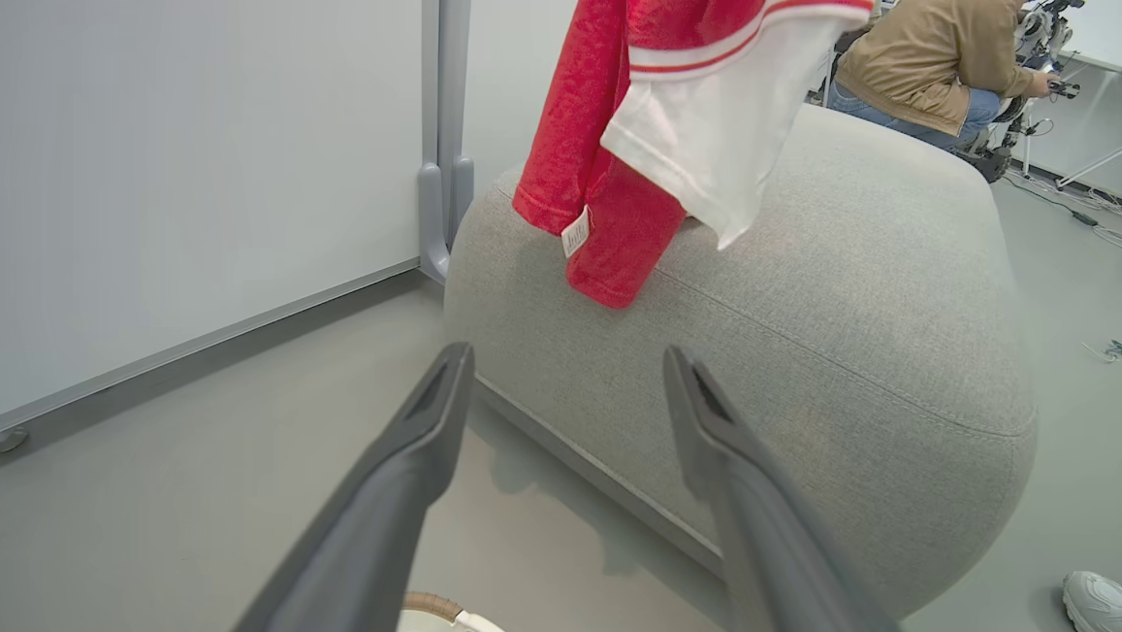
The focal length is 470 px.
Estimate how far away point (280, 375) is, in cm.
64.8
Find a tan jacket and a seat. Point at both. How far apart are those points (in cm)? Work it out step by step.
Tan jacket: pixel (921, 49), depth ~ 178.9 cm
Seat: pixel (807, 321), depth ~ 35.8 cm
Offset across the image ~ 168.8 cm
Depth offset = 178.9 - 35.8 = 143.1 cm
Distance = sqrt(offset across the image**2 + depth offset**2) = sqrt(168.8**2 + 143.1**2) = 221.3 cm
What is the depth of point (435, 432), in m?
0.080
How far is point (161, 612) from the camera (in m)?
0.409
